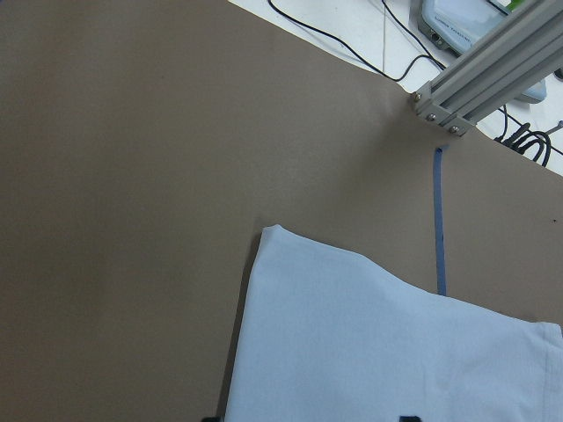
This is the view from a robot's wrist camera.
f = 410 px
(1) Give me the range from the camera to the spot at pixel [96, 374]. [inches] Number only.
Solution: 8.8
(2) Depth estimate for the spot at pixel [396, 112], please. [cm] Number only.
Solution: 42.4
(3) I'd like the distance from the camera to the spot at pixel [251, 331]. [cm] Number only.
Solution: 27.0
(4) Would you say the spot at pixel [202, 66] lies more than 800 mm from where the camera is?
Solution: No.
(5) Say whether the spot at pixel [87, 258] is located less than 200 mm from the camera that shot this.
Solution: No.
